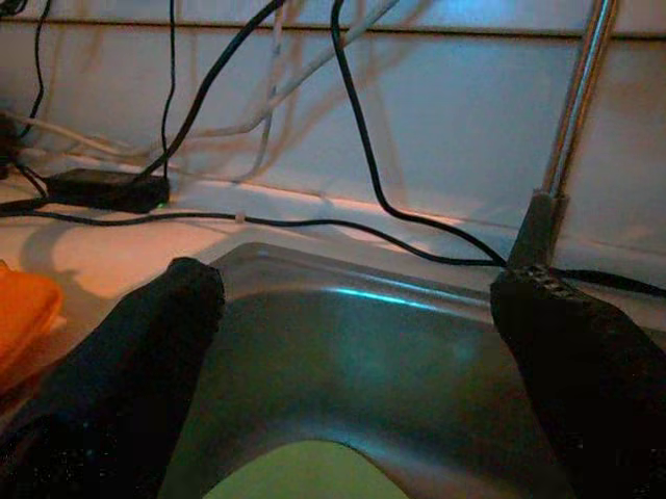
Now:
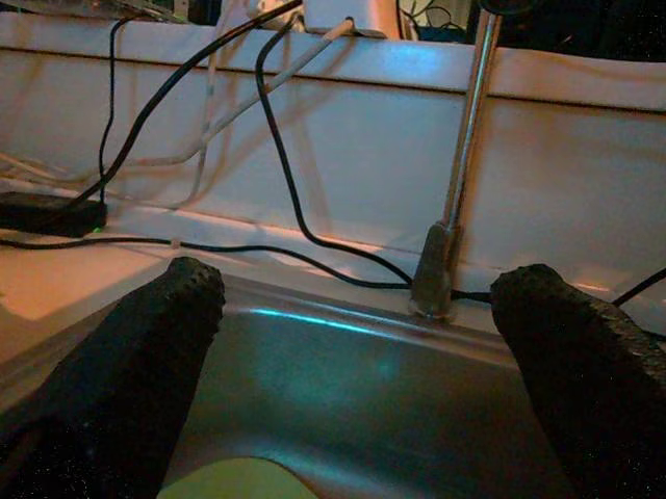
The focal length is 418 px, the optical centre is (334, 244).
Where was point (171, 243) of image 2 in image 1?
[235, 218]
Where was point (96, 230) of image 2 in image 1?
[160, 205]
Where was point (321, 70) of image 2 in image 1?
[402, 18]
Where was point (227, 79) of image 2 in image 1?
[292, 39]
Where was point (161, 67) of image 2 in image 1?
[222, 30]
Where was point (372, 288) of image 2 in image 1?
[452, 265]
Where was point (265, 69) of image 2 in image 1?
[340, 20]
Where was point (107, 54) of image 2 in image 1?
[167, 18]
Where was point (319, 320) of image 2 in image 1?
[394, 299]
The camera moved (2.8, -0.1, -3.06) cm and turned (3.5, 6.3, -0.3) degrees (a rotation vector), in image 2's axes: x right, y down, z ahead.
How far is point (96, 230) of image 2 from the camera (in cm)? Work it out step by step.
Match in image 1: (160, 205)
Lens distortion: small
With the camera's turn undone = (160, 205) rotated by (-3.5, -6.3, 0.3) degrees = (104, 228)
Disparity in x = 104 - 96 = 8 px, too small to triangulate
Estimated depth: about 50.0 cm
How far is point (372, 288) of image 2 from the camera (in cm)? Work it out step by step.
Match in image 1: (452, 265)
Lens distortion: small
With the camera's turn undone = (452, 265) rotated by (-3.5, -6.3, 0.3) degrees = (404, 290)
Disparity in x = 404 - 372 = 32 px
Pixels from centre = 404 - 334 = 70 px
Depth = (focal length * move right - pixels from centre * move ahead) / disparity = (418 * 2.8 - 70 * (-3.06)) / 32 = (1170.4 - (-214.2)) / 32 = 1384.6 / 32 = 43.3 cm
